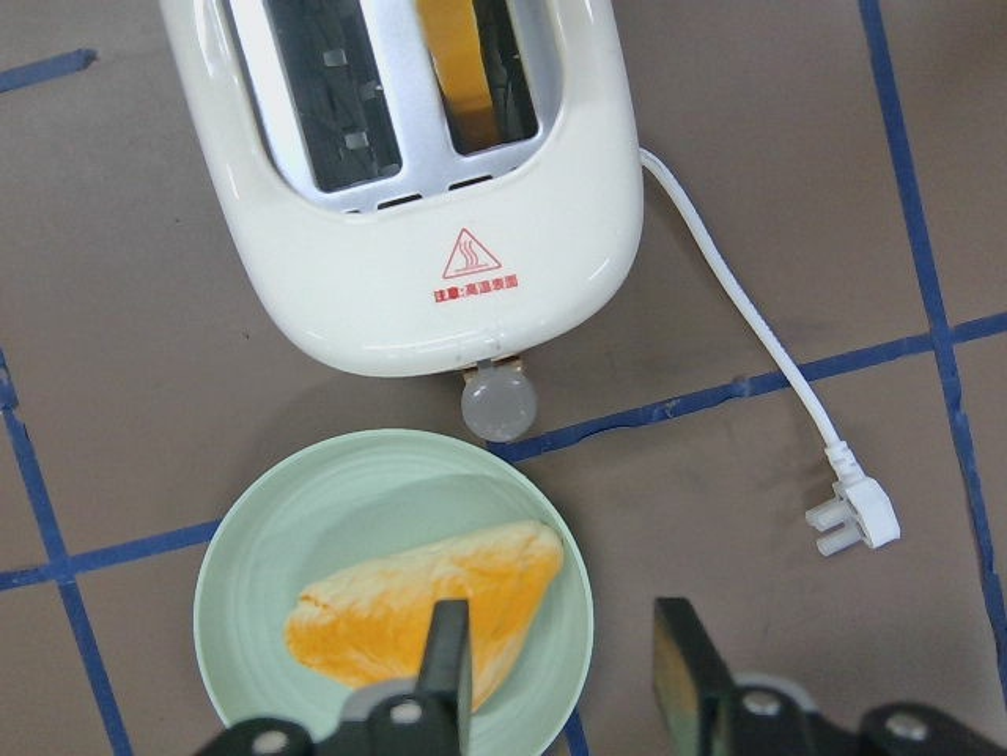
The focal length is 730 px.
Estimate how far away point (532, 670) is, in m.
0.381
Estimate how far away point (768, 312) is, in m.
0.375
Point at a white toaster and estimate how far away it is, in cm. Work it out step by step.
Location: (455, 266)
Endpoints: (216, 188), (641, 188)
Span in pixels = 641 − 216 = 425 px
Physical span ≈ 12.7 cm
Distance = focal length × physical span ÷ span in pixels = 730 × 12.7 ÷ 425 = 21.8 cm
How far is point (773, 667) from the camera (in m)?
0.390
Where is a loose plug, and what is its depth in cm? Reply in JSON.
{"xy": [850, 520], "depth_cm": 37.3}
